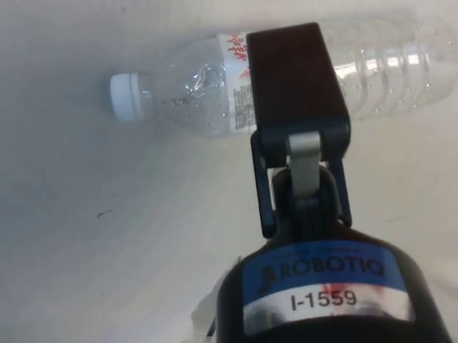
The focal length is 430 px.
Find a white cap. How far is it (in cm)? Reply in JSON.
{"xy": [124, 91], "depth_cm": 28.0}
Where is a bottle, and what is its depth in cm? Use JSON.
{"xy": [395, 63], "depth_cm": 27.6}
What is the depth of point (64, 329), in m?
0.51
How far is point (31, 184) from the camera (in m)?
0.37
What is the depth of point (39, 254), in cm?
42.2
